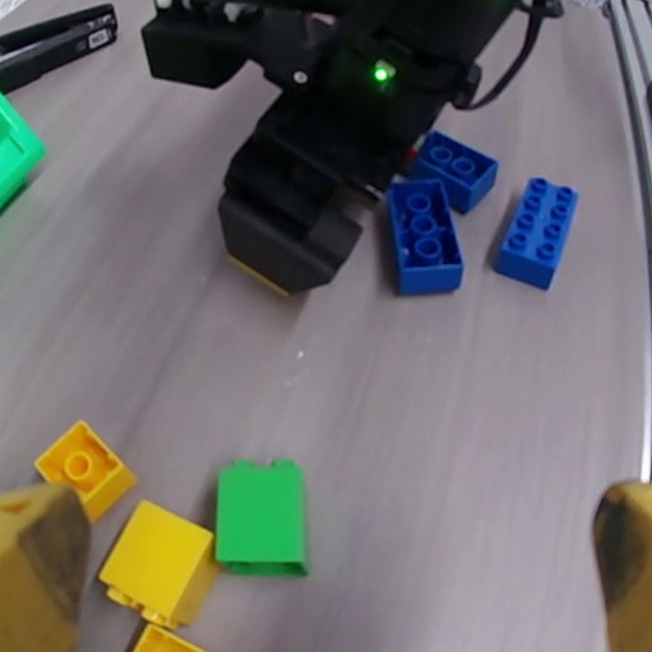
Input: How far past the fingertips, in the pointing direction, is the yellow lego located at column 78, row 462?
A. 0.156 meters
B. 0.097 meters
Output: B
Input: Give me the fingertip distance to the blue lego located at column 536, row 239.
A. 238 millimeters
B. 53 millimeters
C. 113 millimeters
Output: A
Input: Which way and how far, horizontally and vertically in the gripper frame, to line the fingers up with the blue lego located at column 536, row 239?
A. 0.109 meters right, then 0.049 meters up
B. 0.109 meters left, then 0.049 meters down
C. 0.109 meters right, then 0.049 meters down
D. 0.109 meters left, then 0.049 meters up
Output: C
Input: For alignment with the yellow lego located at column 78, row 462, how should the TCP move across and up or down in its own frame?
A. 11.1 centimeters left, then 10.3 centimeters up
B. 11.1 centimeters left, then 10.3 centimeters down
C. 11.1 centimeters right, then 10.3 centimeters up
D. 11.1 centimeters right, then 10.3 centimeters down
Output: B
